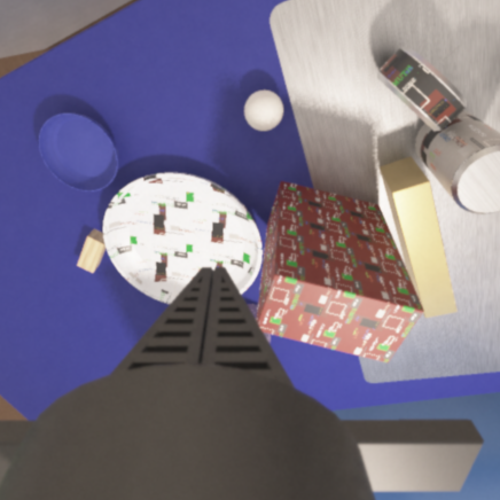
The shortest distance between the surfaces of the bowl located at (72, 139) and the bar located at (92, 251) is 7.9 centimetres.
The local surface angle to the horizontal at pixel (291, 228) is 90 degrees.
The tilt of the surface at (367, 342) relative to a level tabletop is 0 degrees.
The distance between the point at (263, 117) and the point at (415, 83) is 14.6 centimetres.
